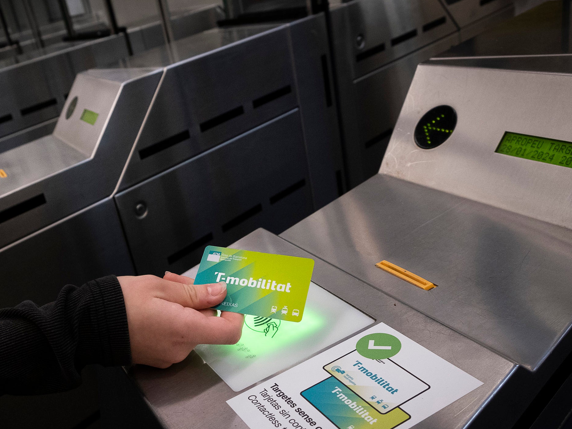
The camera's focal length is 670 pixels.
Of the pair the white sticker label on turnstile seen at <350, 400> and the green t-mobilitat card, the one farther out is the green t-mobilitat card.
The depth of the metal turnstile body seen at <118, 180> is 98.1 cm.
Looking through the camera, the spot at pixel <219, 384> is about 50.6 cm away.
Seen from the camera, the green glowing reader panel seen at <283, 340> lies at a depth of 53.5 cm.
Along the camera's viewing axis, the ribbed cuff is 53.2 cm out.
